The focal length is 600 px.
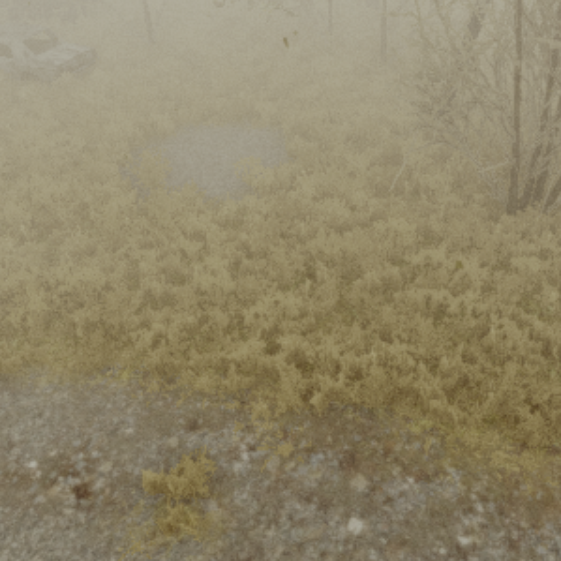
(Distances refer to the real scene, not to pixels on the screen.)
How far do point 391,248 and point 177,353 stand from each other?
359 cm

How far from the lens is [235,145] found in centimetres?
1276

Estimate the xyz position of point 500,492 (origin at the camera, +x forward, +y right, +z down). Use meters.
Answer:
(6.32, 2.27, 2.14)

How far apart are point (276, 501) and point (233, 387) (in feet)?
4.62

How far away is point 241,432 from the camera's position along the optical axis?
7148 mm

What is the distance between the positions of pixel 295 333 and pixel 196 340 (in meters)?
1.32

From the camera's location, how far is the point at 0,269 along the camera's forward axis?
9362 millimetres

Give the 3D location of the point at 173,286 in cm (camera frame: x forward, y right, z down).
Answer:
(925, -159, 4)

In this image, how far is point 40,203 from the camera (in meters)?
10.9

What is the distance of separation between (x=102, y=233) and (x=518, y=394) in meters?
6.52

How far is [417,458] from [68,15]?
1918 centimetres

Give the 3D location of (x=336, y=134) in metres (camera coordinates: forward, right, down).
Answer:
(11.80, 1.15, -2.98)

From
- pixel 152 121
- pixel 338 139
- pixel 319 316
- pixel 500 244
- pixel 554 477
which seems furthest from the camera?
pixel 152 121

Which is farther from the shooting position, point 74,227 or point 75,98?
point 75,98

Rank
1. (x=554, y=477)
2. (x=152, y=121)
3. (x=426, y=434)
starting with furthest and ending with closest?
1. (x=152, y=121)
2. (x=426, y=434)
3. (x=554, y=477)

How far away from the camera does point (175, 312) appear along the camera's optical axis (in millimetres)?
8377

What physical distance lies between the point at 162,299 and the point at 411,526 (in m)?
4.56

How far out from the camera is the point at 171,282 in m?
9.33

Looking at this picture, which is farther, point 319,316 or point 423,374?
point 319,316

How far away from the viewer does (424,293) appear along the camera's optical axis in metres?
7.90

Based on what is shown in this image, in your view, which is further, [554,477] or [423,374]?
[423,374]

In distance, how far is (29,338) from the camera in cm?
861

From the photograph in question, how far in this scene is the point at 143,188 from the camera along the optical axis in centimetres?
1158
